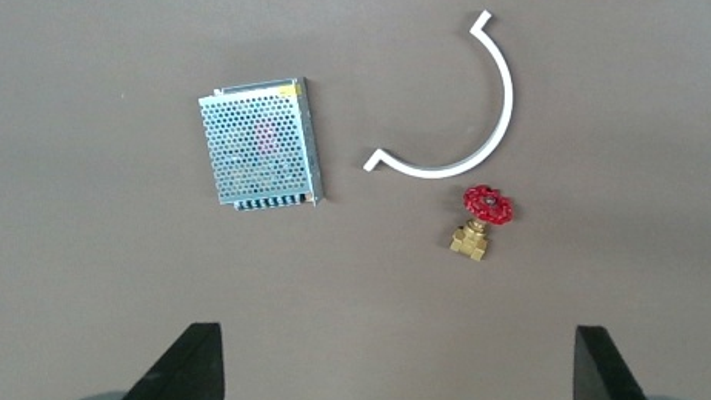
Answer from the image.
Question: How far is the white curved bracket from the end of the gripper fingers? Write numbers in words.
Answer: Seventeen inches

